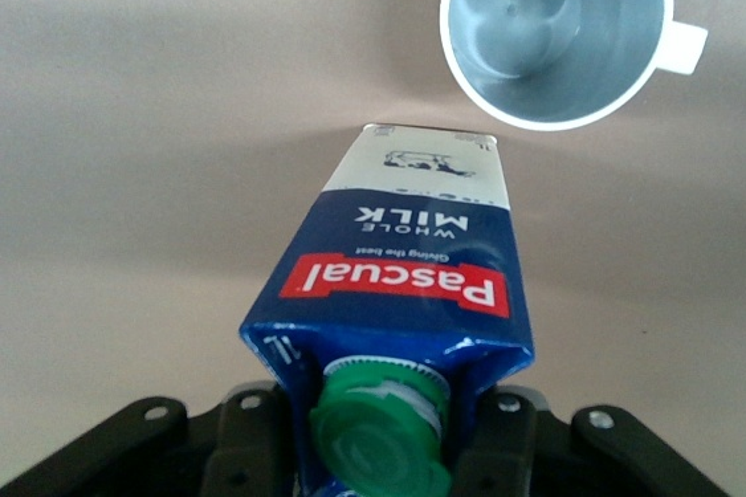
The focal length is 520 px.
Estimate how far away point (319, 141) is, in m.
0.294
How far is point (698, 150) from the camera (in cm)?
29.7
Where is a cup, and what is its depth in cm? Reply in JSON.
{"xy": [558, 25], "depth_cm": 26.8}
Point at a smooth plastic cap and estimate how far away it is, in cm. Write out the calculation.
Location: (378, 420)
Edges: (312, 427), (443, 427)
Span in pixels = 443 − 312 = 131 px
True span ≈ 2.9 cm
Distance = focal length × true span / span in pixels = 520 × 2.9 / 131 = 11.5 cm
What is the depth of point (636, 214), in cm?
31.1
